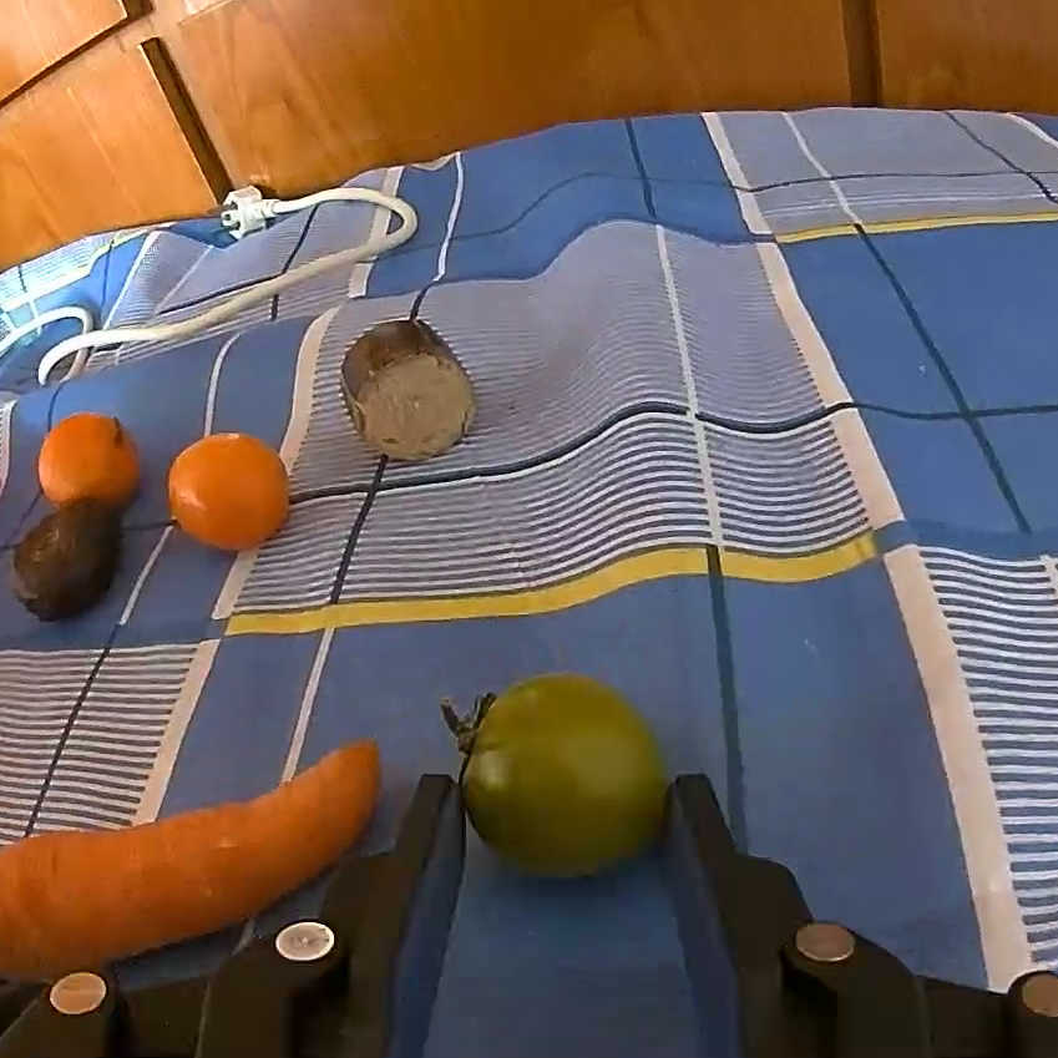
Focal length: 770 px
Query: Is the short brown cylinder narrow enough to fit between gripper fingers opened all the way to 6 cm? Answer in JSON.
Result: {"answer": true}
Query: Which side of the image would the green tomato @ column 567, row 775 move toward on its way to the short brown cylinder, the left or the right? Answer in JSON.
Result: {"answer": "left"}
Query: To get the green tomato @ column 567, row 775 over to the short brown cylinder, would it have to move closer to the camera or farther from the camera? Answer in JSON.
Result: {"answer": "farther"}
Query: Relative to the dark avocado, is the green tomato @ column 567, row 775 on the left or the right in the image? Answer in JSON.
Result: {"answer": "right"}
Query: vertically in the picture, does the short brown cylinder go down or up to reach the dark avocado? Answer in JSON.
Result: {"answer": "down"}
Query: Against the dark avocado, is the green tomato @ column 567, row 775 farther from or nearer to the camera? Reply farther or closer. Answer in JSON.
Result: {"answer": "closer"}
